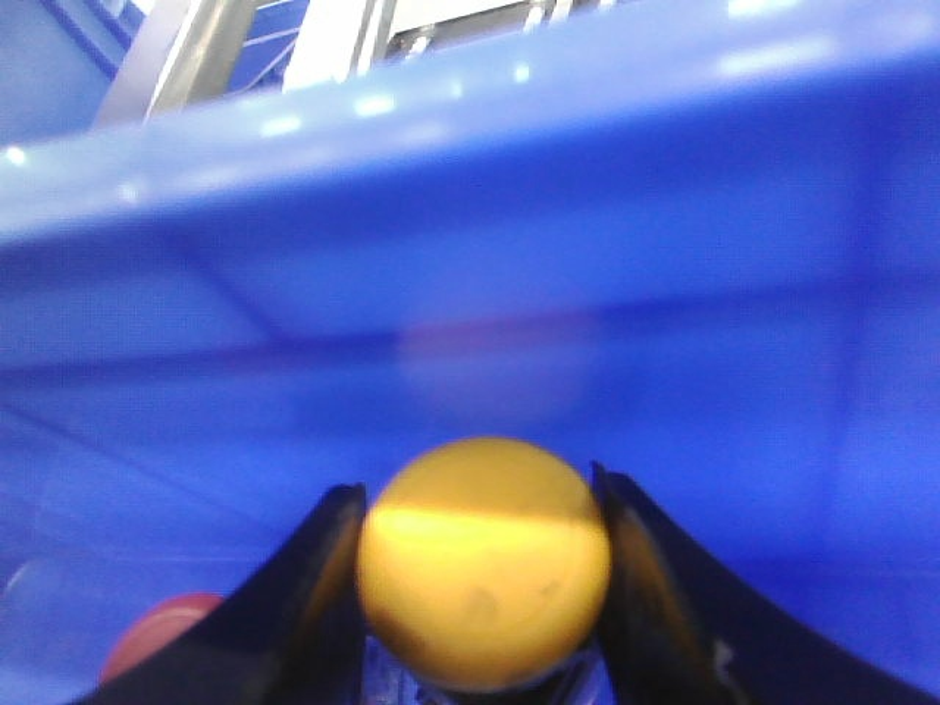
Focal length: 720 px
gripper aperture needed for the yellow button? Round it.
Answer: Roughly 4 cm
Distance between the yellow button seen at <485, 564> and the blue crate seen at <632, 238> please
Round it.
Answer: Roughly 5 cm
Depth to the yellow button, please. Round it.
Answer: Roughly 10 cm
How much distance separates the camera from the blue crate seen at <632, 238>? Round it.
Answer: Roughly 9 cm
